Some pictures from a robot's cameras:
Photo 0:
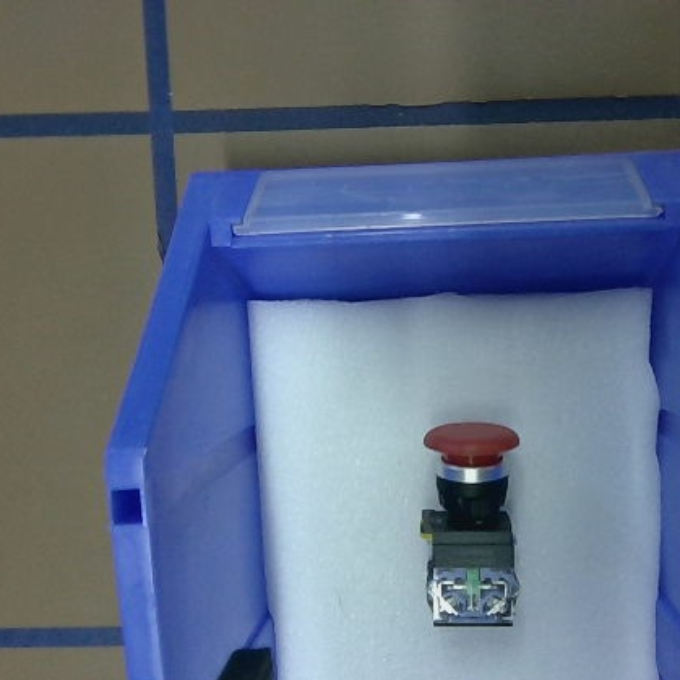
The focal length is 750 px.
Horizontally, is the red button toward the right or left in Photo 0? right
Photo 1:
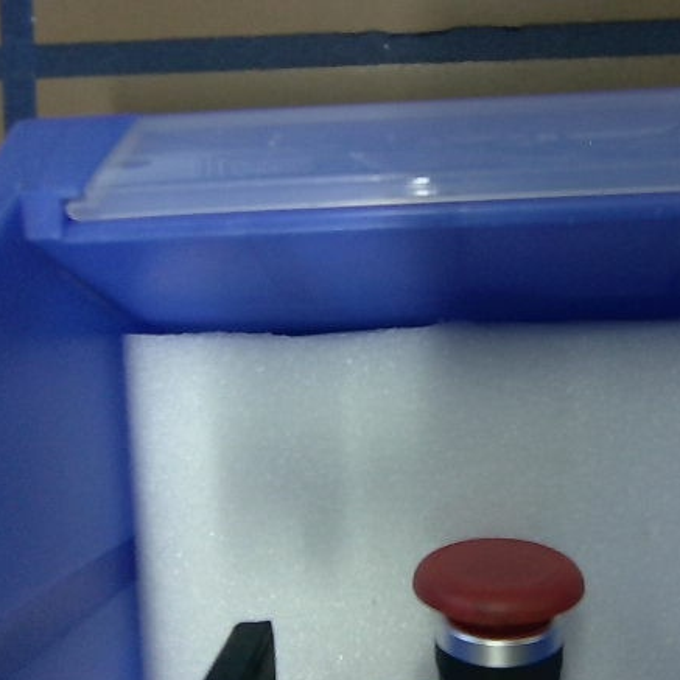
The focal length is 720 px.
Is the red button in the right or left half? right
